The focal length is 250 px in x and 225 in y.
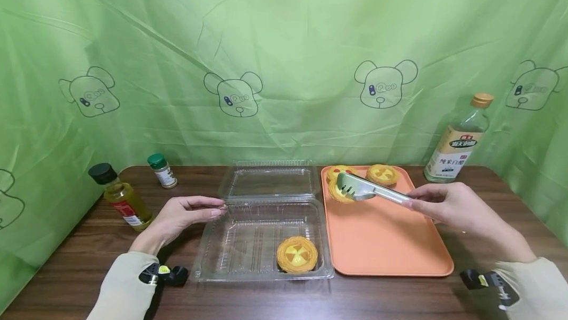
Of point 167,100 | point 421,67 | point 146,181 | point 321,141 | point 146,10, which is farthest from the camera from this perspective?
point 146,181

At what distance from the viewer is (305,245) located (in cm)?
45.2

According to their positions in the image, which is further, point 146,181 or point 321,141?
point 146,181

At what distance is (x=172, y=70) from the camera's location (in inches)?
19.73

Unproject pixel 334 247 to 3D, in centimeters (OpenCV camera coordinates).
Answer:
(9.8, 18.6, 47.3)

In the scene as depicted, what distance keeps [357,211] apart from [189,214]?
1.164ft

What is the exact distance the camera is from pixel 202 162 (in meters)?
0.689

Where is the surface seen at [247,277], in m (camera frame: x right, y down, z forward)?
(-0.064, 0.232, 0.440)

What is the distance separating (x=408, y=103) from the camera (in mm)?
530

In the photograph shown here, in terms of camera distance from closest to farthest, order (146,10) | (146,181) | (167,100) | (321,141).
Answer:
(146,10) < (167,100) < (321,141) < (146,181)

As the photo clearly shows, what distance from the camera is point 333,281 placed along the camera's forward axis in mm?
430

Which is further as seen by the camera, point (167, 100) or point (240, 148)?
point (240, 148)

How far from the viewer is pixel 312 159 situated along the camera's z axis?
0.659 meters

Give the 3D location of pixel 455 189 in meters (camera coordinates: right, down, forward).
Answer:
(0.272, 0.051, 0.385)

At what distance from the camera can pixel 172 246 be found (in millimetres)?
501

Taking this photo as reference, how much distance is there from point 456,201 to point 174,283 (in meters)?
0.489

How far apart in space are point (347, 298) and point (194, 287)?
0.264m

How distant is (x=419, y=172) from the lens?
2.081 feet

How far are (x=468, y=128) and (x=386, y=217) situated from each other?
264 millimetres

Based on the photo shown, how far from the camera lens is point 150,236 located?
43.0 centimetres

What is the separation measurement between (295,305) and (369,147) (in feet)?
1.394

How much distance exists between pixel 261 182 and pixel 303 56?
0.343 meters
